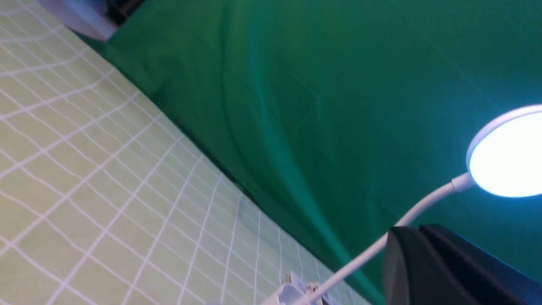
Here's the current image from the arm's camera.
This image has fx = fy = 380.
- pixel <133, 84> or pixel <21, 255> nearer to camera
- Pixel <21, 255>
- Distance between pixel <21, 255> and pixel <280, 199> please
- 44.5 centimeters
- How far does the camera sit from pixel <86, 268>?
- 31.7 centimeters
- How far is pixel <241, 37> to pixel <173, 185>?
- 25.9 centimeters
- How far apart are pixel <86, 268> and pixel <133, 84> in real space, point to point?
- 39.7 centimeters
